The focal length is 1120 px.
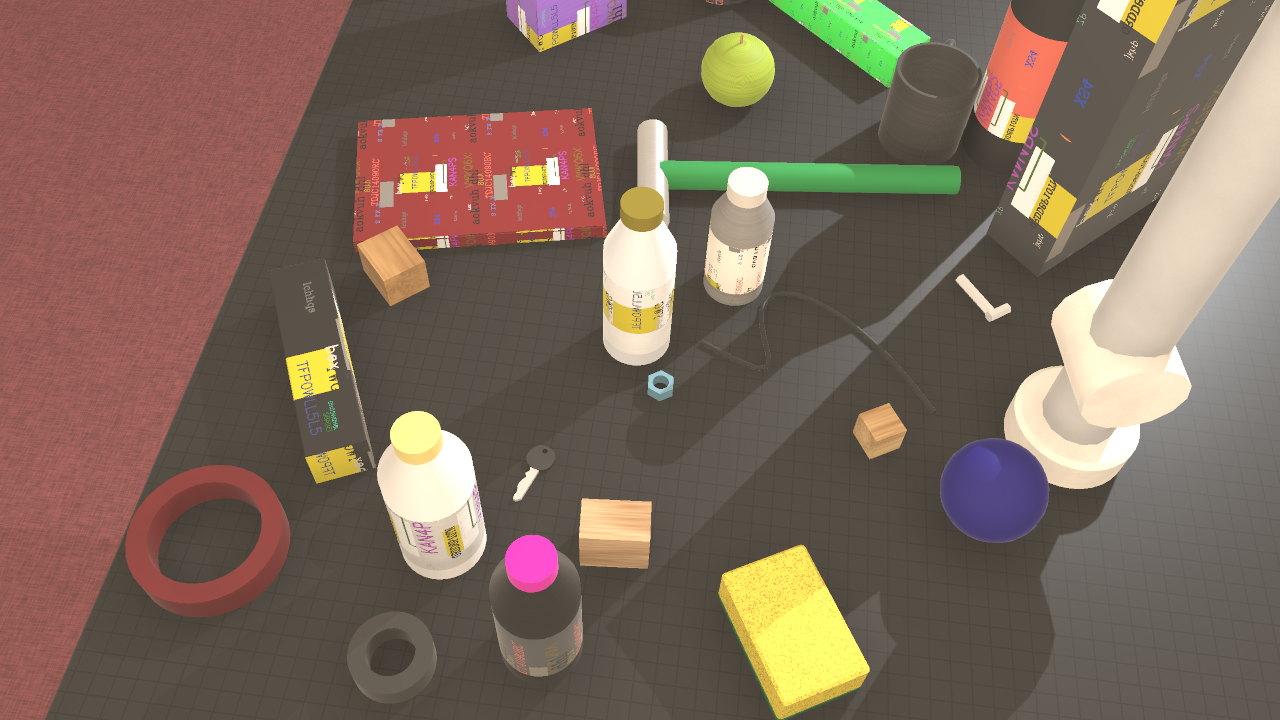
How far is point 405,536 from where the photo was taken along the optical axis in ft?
2.387

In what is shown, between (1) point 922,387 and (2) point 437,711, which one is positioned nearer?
(2) point 437,711

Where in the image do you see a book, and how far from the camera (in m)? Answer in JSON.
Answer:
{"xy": [479, 179], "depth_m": 0.970}

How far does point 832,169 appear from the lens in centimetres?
97.2

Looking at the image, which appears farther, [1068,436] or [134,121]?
[134,121]

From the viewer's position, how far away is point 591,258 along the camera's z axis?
3.086 ft

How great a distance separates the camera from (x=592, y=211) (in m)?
0.952

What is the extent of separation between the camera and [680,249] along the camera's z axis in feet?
3.113

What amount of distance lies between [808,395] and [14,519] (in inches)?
56.57

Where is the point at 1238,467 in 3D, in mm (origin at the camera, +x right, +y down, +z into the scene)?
(450, 81, 842)

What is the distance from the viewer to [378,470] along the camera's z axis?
0.703 metres

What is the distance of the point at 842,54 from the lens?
1.096 metres

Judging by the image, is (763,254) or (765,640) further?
(763,254)

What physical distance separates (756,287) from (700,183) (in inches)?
4.79

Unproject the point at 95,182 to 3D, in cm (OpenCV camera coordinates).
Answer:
(-105.0, -34.2, 216.2)

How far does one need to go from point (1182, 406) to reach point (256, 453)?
0.707m

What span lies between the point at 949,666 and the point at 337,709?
40.2 cm

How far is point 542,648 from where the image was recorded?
2.234 feet
